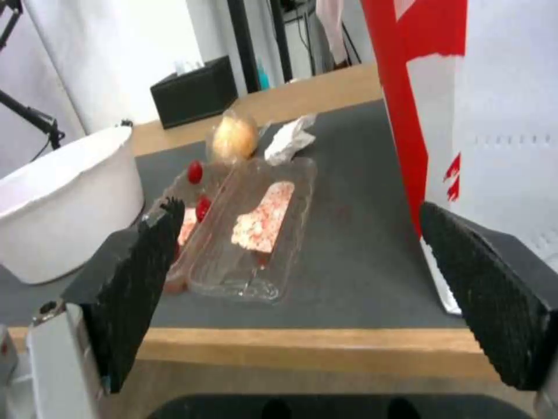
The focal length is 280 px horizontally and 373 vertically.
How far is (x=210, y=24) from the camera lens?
35.57 inches

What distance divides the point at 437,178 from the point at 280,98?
0.581 meters

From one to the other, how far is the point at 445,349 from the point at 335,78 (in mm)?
620

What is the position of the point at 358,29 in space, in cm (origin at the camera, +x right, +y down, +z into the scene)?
(73.5, -125.0, 265.7)

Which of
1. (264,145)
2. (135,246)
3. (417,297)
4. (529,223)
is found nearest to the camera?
(135,246)

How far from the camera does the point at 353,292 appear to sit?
0.239m

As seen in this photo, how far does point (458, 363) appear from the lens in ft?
0.612

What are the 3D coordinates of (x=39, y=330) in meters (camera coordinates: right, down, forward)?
(-0.057, 0.022, 0.066)

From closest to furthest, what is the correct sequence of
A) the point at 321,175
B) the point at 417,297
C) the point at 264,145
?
the point at 417,297 → the point at 321,175 → the point at 264,145

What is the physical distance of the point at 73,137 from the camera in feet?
3.276

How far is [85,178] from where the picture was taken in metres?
0.356

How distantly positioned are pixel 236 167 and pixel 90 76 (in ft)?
2.647

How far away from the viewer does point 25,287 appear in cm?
41.8

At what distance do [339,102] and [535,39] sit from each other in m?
0.470

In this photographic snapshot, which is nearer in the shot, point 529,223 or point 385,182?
point 529,223

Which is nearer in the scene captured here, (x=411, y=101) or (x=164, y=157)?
(x=411, y=101)

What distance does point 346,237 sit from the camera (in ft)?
0.950

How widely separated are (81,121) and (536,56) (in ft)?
4.047

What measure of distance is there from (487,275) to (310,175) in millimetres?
311

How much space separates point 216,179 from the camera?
44.3 cm

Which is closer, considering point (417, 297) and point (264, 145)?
point (417, 297)

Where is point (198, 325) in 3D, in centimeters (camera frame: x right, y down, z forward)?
(-7.6, 8.2, 26.2)

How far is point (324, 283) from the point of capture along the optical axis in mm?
254
